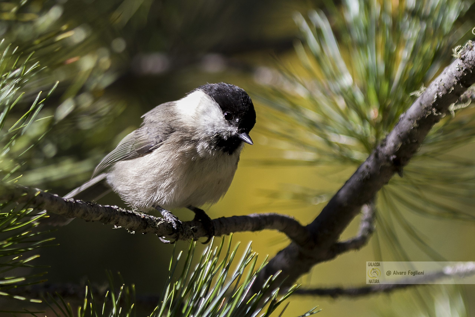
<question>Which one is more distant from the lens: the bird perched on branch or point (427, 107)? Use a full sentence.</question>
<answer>Of the bird perched on branch and point (427, 107), the one with the larger depth is the bird perched on branch.</answer>
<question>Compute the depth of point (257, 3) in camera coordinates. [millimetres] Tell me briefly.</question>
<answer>Measured from the camera, point (257, 3) is 278 millimetres away.</answer>
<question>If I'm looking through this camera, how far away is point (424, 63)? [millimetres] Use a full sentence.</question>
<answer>From where the picture was taken, point (424, 63) is about 181 millimetres away.</answer>
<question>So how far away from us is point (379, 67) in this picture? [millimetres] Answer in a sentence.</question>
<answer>The distance between the camera and point (379, 67) comes out to 188 millimetres.</answer>
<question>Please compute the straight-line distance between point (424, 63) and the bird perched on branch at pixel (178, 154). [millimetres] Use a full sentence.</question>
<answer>Taking depth into account, point (424, 63) and the bird perched on branch at pixel (178, 154) are 103 millimetres apart.</answer>
